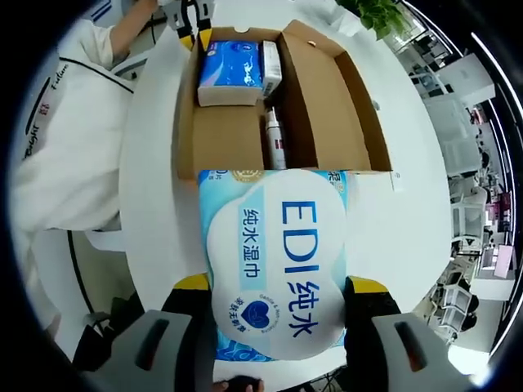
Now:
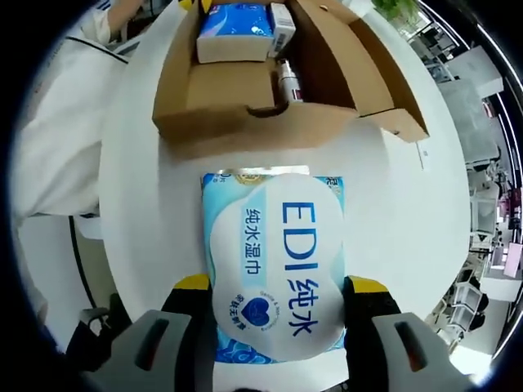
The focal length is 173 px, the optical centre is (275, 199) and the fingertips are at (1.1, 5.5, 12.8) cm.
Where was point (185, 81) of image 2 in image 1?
[190, 126]
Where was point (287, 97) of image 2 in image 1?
[271, 147]
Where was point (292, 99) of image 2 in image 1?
[274, 149]
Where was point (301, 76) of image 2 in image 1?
[284, 125]
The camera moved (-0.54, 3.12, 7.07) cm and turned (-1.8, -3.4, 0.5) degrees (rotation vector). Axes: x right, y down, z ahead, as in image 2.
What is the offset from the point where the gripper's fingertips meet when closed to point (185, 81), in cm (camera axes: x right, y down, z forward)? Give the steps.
Match in image 1: (190, 126)
Lens distortion: too large to triangulate
Depth by eye ≈ 15.3 cm
Right of the camera ≈ -11.0 cm
Down from the camera ≈ -14.5 cm
Offset = (right, down, depth) − fingertips = (-11.0, -14.5, 15.3) − (1.1, 5.5, 12.8) = (-12.1, -20.0, 2.5) cm
Between the fingers? no
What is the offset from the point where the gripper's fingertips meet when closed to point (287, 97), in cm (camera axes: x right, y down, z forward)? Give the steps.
Match in image 1: (271, 147)
Lens distortion: too large to triangulate
Depth by eye ≈ 17.0 cm
Right of the camera ≈ 1.3 cm
Down from the camera ≈ -11.5 cm
Offset = (right, down, depth) − fingertips = (1.3, -11.5, 17.0) − (1.1, 5.5, 12.8) = (0.2, -17.0, 4.2) cm
Between the fingers? no
